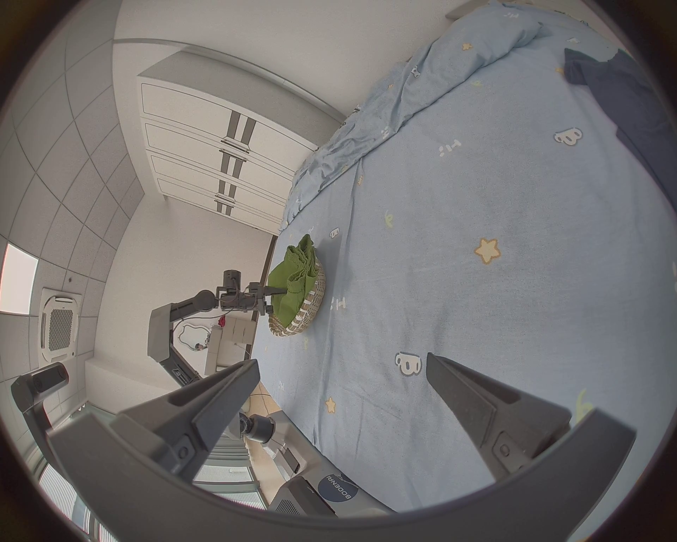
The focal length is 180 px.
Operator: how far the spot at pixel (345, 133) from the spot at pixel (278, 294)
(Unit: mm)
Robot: 726 mm
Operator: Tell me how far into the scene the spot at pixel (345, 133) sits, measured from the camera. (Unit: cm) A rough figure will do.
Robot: 69 cm
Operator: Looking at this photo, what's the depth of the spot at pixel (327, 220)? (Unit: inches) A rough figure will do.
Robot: 26 in
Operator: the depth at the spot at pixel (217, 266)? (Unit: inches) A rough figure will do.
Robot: 107 in
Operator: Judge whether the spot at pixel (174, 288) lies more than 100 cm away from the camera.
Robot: yes
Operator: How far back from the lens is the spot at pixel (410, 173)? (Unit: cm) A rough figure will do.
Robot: 37 cm
